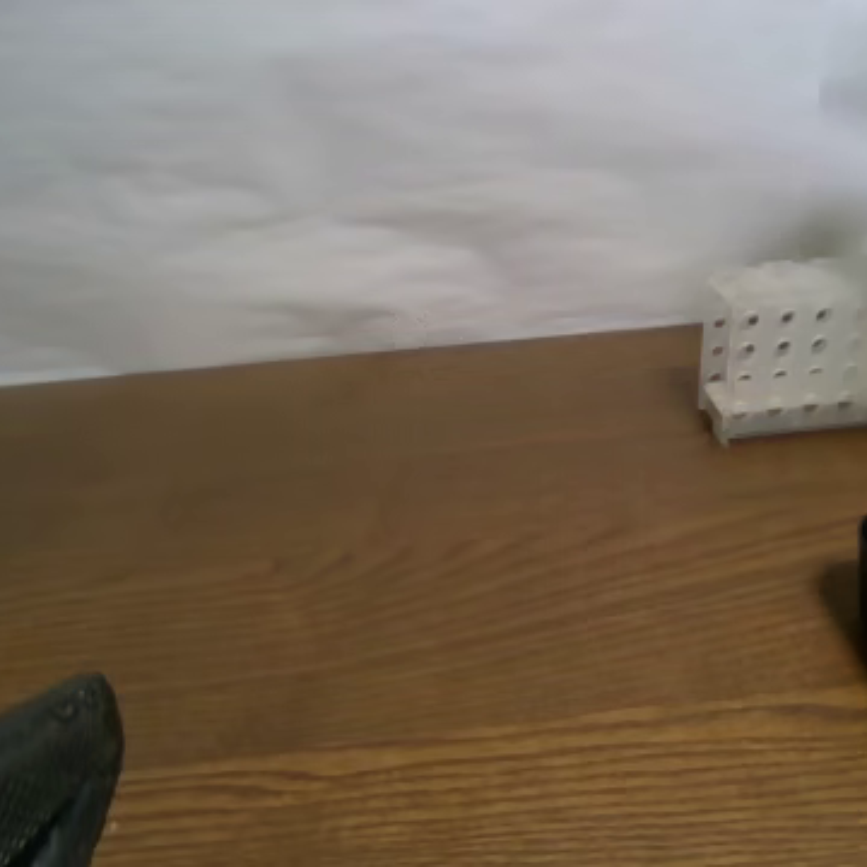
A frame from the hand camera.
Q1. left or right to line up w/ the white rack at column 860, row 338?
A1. right

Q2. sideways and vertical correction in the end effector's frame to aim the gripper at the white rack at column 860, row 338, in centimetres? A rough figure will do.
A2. 19 to the right, 8 down

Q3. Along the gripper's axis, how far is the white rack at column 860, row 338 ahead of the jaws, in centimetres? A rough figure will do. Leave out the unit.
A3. 38

